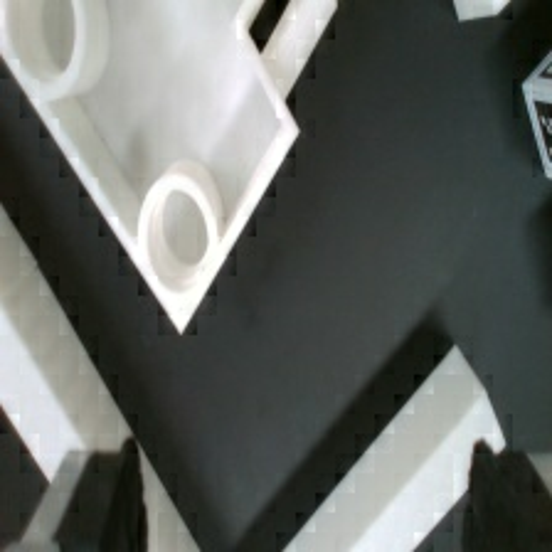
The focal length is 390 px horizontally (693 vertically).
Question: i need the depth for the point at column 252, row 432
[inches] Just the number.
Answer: 8.3

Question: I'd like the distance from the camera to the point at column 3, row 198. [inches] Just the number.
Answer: 7.3

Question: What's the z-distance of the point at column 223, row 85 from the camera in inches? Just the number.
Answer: 7.0

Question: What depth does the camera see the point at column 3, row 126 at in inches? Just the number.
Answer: 7.1

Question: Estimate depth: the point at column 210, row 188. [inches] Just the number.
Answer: 6.9

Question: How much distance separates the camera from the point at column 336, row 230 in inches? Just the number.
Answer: 7.7

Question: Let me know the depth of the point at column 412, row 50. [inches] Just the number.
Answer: 7.2

